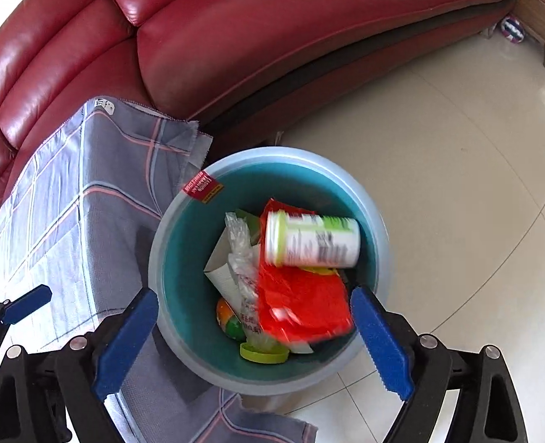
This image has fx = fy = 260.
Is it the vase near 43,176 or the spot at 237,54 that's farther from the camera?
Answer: I don't see any vase in this image.
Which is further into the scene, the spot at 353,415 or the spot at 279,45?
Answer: The spot at 353,415 is deeper.
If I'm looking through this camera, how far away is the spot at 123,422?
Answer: About 145 mm.
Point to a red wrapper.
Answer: 300,298
